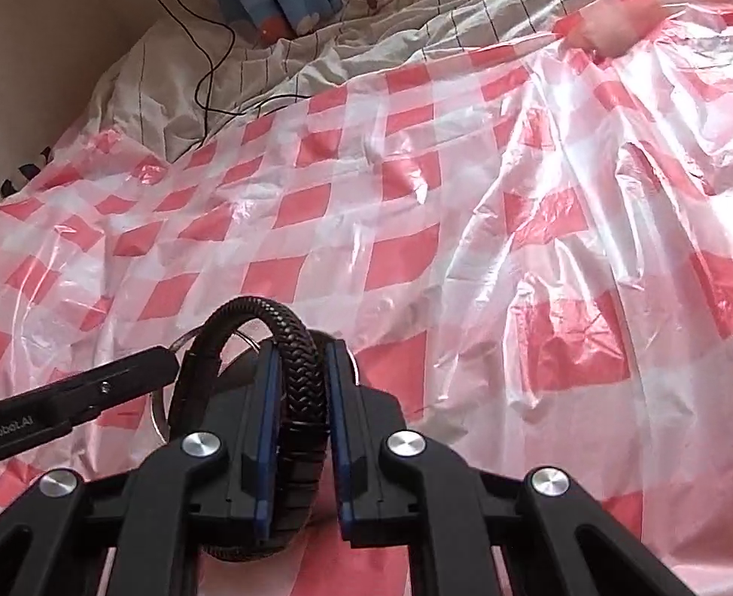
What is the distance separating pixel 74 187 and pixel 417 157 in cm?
50.8

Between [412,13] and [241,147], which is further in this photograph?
[412,13]

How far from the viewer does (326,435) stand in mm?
106

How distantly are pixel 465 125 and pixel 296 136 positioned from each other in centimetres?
22.8

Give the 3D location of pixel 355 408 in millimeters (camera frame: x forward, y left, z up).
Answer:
(92, 2, -22)

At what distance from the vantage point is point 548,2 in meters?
0.500

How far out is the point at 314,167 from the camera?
487 mm

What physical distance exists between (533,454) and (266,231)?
12.80 inches

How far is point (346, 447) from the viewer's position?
0.082 meters

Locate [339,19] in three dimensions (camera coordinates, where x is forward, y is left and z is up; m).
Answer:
(0.779, 0.038, 0.533)

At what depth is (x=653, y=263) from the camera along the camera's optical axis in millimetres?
218

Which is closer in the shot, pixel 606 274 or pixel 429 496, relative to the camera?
pixel 429 496

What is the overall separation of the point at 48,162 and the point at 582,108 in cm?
80.2

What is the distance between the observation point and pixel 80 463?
1.005 feet

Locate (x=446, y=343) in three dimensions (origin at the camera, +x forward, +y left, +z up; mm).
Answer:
(252, -44, -26)

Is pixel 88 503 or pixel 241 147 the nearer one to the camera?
pixel 88 503

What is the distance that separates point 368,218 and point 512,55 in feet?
0.938

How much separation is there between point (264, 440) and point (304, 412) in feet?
0.077

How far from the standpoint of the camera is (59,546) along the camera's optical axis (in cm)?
5.0

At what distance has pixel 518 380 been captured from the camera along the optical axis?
213 millimetres

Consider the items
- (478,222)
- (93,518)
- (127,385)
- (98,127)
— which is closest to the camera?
(93,518)

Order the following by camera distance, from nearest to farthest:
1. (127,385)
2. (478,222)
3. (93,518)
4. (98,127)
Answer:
(93,518) → (127,385) → (478,222) → (98,127)

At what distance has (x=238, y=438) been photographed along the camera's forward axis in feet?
0.273
